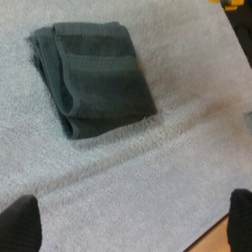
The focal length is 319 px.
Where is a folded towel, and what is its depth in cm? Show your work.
Pixel: (96, 79)
Edge pixels: (72, 22), (111, 129)
Size in the image = sqrt((111 - 72)^2 + (129 - 22)^2) = 114 px
Real size ≈ 15.9 cm
Depth = focal length * real size / size in the image = 319 * 15.9 / 114 = 44.5 cm
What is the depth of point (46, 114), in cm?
40.1
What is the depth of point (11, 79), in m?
0.388
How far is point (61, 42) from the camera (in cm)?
42.7
